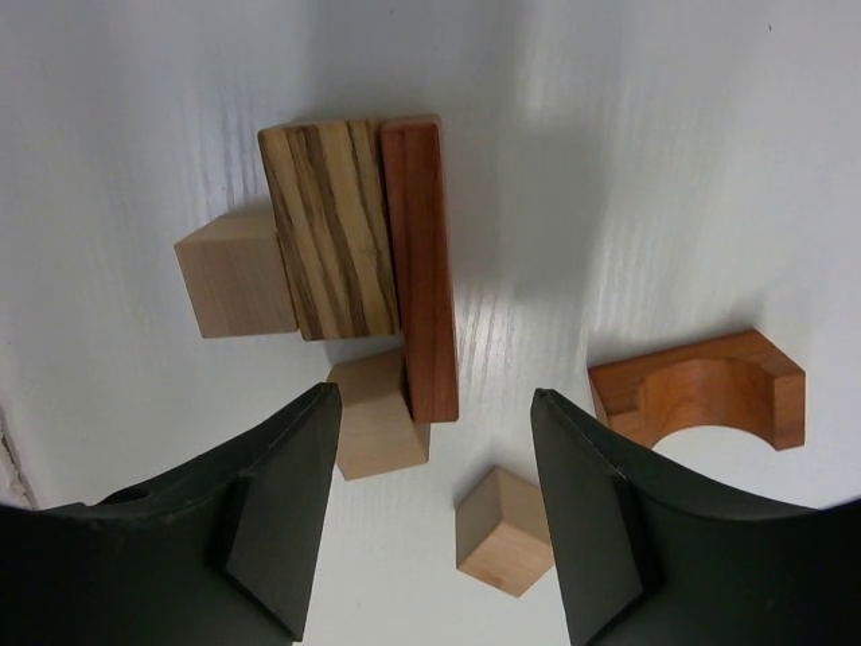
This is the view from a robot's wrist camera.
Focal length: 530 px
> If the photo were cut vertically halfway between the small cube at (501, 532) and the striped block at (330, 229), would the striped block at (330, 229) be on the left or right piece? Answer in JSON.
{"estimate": "left"}
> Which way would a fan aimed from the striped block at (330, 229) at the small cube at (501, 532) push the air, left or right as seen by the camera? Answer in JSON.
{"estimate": "right"}
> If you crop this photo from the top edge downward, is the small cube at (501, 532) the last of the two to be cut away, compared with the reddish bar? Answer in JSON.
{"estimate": "yes"}
